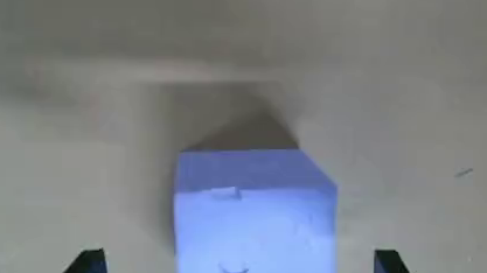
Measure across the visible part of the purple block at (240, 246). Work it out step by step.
Actual span ~ 5.7 cm
Endpoints: (175, 248), (334, 245)
Span in pixels = sqrt((334 - 175)**2 + (248 - 245)**2) = 159 px
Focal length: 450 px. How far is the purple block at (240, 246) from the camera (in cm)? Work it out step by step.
Distance from the camera = focal length * actual span / span in pixels = 450 * 5.7 / 159 = 16.1 cm
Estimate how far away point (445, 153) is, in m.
0.237
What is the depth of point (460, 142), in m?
0.238
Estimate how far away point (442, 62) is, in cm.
23.1
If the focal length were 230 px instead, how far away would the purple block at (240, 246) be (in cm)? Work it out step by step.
Distance from the camera = focal length * actual span / span in pixels = 230 * 5.7 / 159 = 8.2 cm
